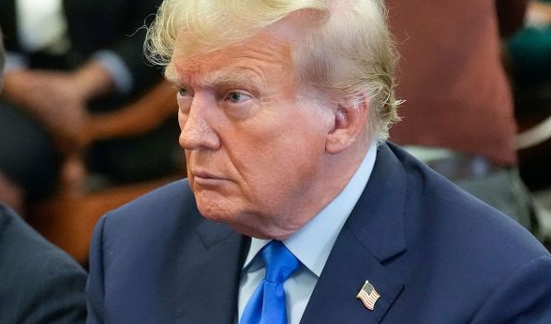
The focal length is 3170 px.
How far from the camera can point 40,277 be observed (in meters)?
5.03

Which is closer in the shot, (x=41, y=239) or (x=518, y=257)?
(x=518, y=257)

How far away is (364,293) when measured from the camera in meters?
3.97

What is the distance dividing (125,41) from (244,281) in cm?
585

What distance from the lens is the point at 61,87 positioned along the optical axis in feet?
32.0

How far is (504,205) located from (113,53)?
3673mm

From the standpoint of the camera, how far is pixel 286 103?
3982 mm

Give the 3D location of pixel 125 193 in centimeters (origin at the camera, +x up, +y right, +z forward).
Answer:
(-10, -47, 995)

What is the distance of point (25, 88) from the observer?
31.7ft

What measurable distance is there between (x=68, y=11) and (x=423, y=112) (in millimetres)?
3449

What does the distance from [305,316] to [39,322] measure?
1.05 meters

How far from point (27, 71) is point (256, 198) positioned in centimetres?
591

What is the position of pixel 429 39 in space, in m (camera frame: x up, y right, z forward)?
(0.26, 0.32, 6.65)

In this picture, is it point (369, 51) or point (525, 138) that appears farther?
point (525, 138)

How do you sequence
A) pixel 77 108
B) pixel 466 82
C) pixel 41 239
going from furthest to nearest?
pixel 77 108, pixel 466 82, pixel 41 239

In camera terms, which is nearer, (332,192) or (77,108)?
(332,192)

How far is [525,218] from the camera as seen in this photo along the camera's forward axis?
680 centimetres

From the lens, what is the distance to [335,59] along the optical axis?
13.1 feet

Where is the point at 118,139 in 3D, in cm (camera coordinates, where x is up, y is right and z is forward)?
(7, -50, 1016)

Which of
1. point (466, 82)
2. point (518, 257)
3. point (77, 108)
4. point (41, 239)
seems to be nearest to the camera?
point (518, 257)

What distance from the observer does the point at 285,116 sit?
3988 mm

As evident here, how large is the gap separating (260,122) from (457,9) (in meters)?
2.74

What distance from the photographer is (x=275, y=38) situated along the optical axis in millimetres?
3942
